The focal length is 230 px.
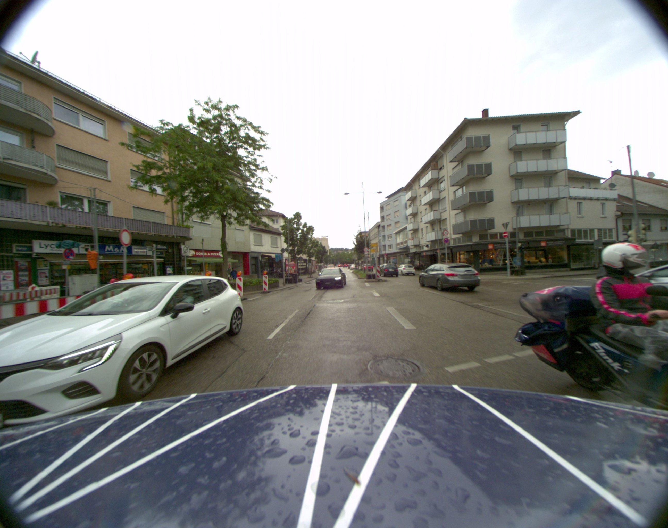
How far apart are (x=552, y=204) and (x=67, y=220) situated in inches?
1566

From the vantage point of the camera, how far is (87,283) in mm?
12581

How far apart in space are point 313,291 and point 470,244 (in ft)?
58.1

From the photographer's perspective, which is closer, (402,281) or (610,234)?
(402,281)

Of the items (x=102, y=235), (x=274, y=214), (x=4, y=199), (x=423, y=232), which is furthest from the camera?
(x=274, y=214)

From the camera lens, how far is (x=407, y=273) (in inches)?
1153

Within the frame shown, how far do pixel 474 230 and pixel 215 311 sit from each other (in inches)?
1006

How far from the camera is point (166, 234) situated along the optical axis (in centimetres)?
1820

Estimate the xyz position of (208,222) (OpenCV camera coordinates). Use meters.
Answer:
(-12.66, -4.44, 23.46)

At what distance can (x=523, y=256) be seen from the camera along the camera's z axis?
2479 cm

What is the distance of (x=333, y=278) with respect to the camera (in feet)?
53.3

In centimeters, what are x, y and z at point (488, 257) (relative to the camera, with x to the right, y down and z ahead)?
(1777, -99, 2721)

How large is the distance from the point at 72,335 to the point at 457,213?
104ft

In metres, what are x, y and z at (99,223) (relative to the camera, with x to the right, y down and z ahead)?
(-14.28, -2.58, 14.18)

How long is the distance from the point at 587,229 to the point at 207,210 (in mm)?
36667

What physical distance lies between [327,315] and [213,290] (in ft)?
12.4

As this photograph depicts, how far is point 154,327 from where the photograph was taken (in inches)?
124

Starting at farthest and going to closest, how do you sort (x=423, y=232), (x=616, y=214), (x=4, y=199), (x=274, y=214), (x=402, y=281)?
(x=274, y=214), (x=423, y=232), (x=616, y=214), (x=402, y=281), (x=4, y=199)

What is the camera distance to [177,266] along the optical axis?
2038 cm

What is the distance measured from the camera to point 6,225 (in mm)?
11010

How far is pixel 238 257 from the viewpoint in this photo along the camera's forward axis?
29986mm

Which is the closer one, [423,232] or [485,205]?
[485,205]

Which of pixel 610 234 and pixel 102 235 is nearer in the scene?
pixel 102 235
